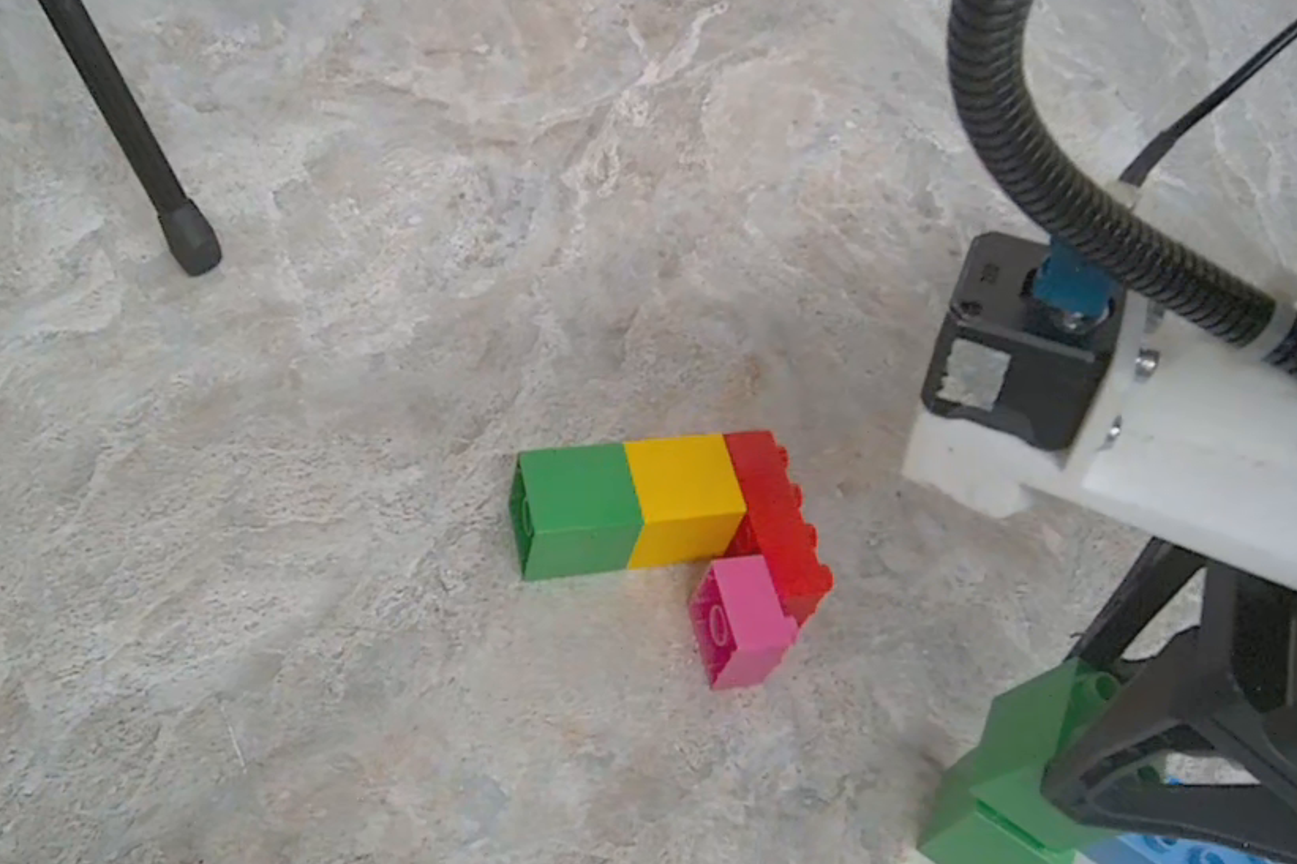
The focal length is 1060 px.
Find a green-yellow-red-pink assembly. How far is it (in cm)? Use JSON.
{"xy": [672, 518], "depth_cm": 35.5}
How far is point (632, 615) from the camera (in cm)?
36.4
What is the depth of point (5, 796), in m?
0.305
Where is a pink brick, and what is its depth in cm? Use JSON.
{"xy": [743, 621], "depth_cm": 33.7}
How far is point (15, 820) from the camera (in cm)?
30.2
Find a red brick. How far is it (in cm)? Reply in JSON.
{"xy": [782, 510], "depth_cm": 36.2}
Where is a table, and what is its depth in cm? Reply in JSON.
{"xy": [237, 853], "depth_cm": 30.5}
